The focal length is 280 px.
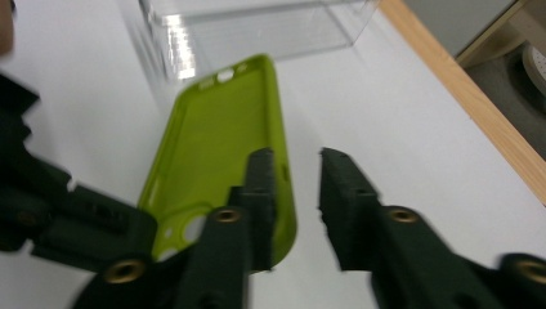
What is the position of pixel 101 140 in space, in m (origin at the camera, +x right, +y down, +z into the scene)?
(-0.149, -0.012, 0.242)

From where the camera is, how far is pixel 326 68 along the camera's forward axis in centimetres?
34.6

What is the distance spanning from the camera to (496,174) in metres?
0.33

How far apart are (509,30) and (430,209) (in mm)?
1489

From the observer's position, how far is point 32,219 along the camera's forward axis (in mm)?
99

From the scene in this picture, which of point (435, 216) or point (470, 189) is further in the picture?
point (470, 189)

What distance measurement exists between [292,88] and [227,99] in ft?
0.36

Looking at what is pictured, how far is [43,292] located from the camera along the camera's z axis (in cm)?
18.9

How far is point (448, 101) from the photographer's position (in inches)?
14.55

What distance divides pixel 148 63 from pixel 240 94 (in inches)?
4.96

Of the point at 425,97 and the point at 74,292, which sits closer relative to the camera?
the point at 74,292

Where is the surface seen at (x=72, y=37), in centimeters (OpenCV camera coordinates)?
(-20.3, -11.8, 28.2)

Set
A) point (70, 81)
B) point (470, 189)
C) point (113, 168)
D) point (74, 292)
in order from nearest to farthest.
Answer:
point (74, 292) < point (113, 168) < point (70, 81) < point (470, 189)

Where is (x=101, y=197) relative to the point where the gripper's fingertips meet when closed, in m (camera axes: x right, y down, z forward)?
(-0.068, 0.008, -0.017)

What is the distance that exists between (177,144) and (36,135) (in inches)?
4.75

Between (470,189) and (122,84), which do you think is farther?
(470,189)

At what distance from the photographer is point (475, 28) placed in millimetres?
1215

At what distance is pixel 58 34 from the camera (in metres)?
0.28

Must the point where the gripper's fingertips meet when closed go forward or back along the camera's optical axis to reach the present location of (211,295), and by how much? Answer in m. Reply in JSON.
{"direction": "back", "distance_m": 0.065}

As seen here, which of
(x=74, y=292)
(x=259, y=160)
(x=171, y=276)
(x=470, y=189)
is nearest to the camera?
(x=171, y=276)

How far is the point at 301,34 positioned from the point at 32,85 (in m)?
0.29

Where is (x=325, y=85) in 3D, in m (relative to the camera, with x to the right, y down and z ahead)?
(0.063, -0.081, 0.332)

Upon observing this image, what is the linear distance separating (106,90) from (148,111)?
45 millimetres

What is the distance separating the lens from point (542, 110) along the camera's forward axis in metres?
1.49

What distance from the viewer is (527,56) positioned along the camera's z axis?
1.49 meters

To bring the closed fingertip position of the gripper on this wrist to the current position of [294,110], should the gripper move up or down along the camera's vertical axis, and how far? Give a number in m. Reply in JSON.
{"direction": "up", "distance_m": 0.055}

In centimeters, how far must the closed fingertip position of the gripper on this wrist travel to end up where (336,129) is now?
20.7
